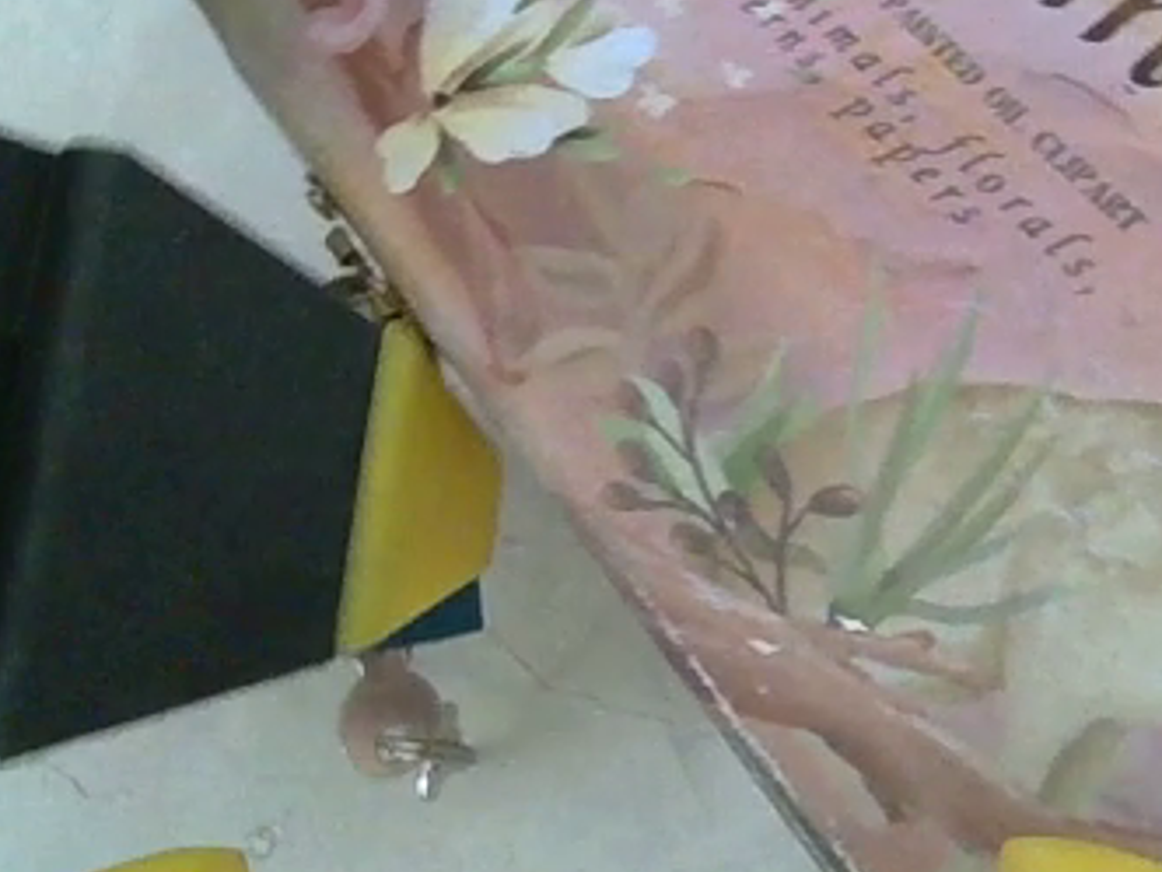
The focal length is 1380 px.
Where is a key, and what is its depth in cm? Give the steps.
Pixel: (407, 723)
Edge pixels: (356, 684), (442, 776)
Size in the image = √((442 - 356)² + (776 - 684)²) = 126 px
True size ≈ 2.1 cm
Depth = focal length · true size / size in the image = 1380 · 2.1 / 126 = 23.0 cm
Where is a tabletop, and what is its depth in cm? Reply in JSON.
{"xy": [652, 712], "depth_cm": 21.3}
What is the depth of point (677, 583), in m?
0.130
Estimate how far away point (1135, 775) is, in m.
0.112
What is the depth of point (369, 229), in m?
0.153
